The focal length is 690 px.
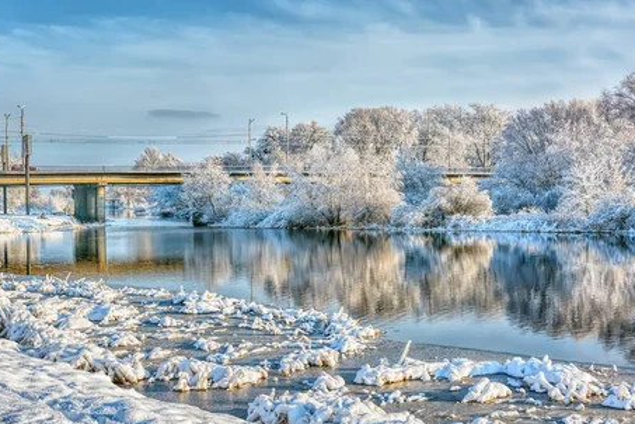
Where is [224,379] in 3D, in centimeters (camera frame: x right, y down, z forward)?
(-133, 241, 992)

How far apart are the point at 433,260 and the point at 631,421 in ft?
76.4

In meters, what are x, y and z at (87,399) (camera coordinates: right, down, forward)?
(-2.69, 2.19, 8.06)

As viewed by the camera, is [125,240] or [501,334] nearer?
[501,334]

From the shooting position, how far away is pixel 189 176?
76409 millimetres

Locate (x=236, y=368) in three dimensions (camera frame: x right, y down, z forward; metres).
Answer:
(-1.20, 2.30, 10.16)

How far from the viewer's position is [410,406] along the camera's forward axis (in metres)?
8.99

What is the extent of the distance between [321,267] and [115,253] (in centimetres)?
1427

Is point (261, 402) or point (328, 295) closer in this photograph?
point (261, 402)

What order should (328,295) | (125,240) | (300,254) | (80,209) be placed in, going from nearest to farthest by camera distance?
1. (328,295)
2. (300,254)
3. (125,240)
4. (80,209)

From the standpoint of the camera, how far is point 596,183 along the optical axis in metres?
48.9

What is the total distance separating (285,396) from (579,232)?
43999 millimetres

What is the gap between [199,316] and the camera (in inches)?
616

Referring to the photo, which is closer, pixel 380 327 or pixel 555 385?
pixel 555 385

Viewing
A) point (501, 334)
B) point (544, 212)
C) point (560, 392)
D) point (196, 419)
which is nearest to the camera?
point (196, 419)

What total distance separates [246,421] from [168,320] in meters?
6.83

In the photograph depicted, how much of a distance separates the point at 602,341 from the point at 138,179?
67.3 meters

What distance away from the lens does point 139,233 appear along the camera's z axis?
5789cm

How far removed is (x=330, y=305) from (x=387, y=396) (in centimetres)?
966

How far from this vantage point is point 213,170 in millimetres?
74806

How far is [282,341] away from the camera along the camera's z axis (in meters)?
12.8

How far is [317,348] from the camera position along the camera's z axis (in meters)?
12.2

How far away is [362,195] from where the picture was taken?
5931cm
